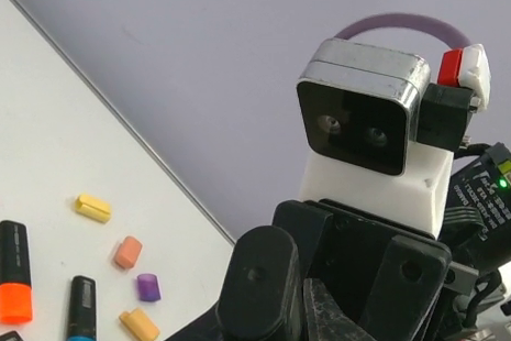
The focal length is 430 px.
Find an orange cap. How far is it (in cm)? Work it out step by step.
Position in the image: (14, 307)
Opposite edges: (14, 283), (14, 323)
Span in pixels = 323 - 283 = 40 px
Real span ≈ 3.6 cm
Depth = focal length · real span / span in pixels = 430 · 3.6 / 40 = 38.7 cm
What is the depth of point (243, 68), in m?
0.682
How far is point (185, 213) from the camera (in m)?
0.684
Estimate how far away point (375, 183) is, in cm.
16.9
